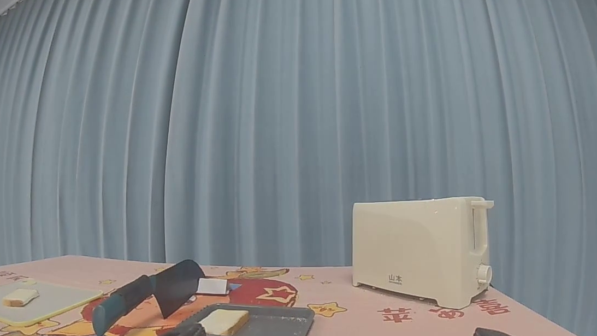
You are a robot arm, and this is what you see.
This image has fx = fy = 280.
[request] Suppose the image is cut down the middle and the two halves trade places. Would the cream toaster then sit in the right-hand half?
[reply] No
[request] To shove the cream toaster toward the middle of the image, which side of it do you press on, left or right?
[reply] Right
